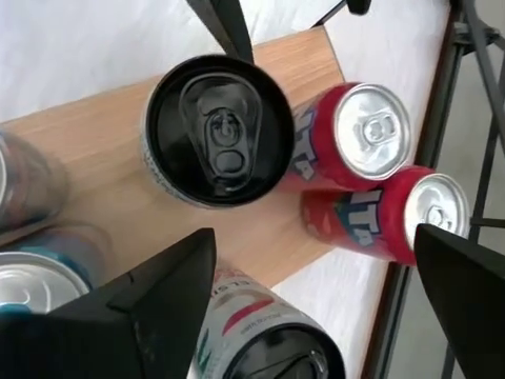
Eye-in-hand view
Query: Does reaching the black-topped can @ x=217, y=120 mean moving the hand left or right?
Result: left
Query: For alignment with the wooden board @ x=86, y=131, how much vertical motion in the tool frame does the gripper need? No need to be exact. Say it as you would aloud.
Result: up: one centimetre
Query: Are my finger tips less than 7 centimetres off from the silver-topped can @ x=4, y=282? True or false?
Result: false
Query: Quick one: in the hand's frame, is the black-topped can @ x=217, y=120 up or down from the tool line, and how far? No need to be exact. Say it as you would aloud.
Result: up: four centimetres
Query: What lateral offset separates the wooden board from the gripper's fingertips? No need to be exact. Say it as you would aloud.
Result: left: fifteen centimetres
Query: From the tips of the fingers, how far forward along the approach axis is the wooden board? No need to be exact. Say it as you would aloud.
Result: fourteen centimetres
